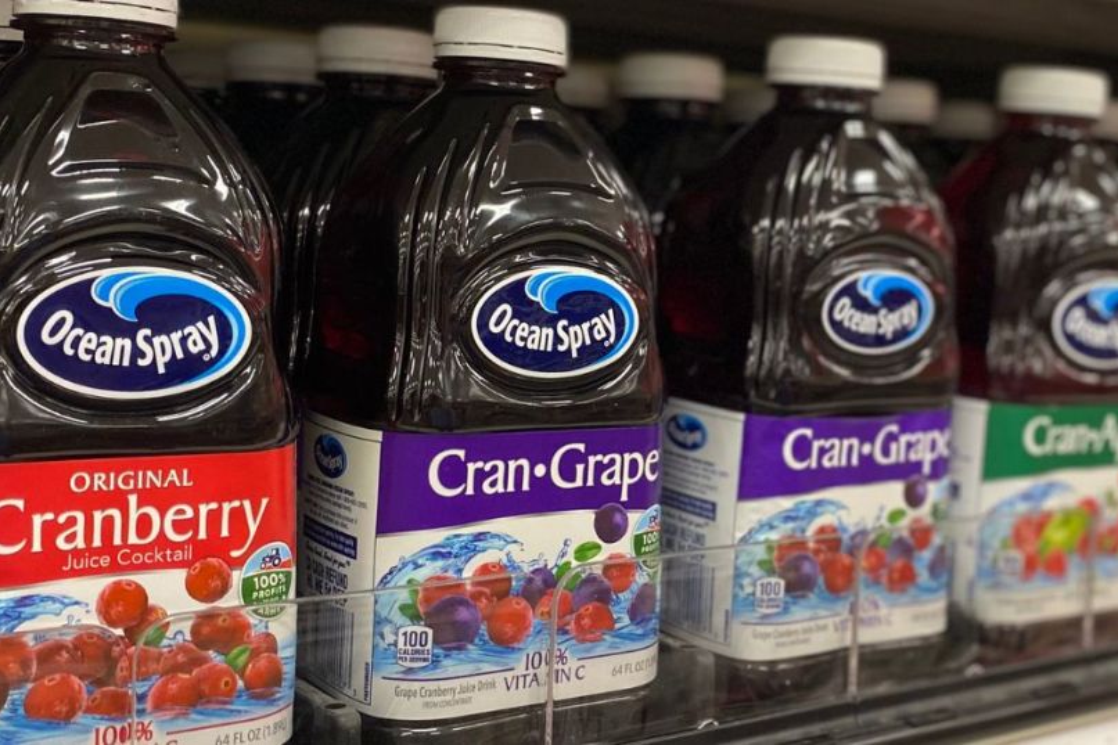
1. What's the distance from my viewpoint to the white bottle cap @ [376, 51]?
80.8 centimeters
2. Could you tell me how far apart the bottle label @ [74, 582] and the red label @ [85, 517] really are?
2.0 centimeters
3. From the camera, how far is the plastic juice bottle @ [806, 382]?
80.1 centimeters
4. What distance is the bottle label @ [74, 582] from the camera at?
66.0 centimeters
5. What's the range from the camera to the oval logo badge @ [133, 333]?
65.7 centimeters
6. Is the purple label @ [511, 475] in front of the surface at [1054, 344], as seen from the camera?
Yes
7. how far apart the oval logo badge @ [133, 333] and the purple label @ [511, 475]
13.4 centimeters
